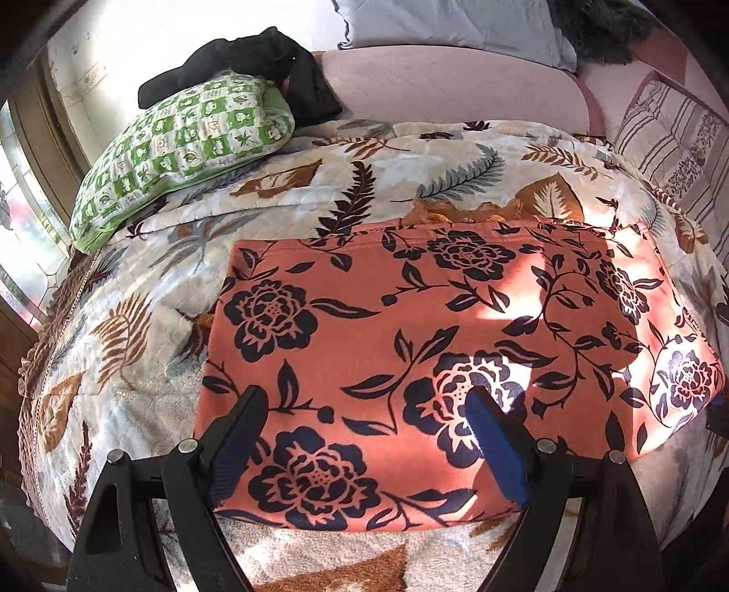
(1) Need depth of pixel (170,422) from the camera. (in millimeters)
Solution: 177 mm.
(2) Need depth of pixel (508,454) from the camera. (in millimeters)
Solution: 70 mm.
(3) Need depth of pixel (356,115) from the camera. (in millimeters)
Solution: 438 mm.
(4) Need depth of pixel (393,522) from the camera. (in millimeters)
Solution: 118 mm.
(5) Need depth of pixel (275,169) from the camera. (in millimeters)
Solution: 411 mm.
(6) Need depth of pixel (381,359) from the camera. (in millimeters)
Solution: 175 mm.
